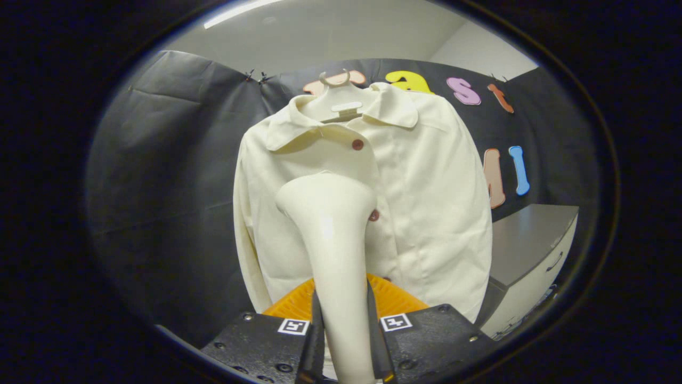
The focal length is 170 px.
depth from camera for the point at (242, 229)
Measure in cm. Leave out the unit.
22.8

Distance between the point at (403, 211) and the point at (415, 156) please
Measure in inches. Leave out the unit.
3.4

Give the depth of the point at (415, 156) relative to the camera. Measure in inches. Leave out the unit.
8.3

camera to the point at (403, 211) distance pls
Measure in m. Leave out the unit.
0.202

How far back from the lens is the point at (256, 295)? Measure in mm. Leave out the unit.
207

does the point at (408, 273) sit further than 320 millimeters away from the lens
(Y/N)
N

